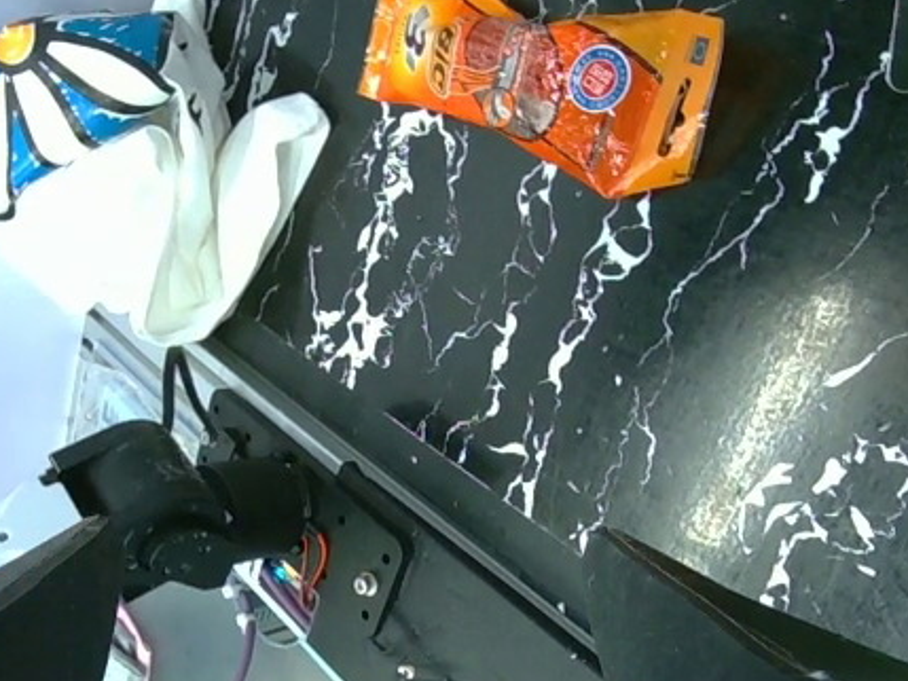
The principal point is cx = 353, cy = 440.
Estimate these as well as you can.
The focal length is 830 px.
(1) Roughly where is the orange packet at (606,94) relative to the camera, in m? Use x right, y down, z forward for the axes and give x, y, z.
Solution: [0.101, -0.139, 0.330]
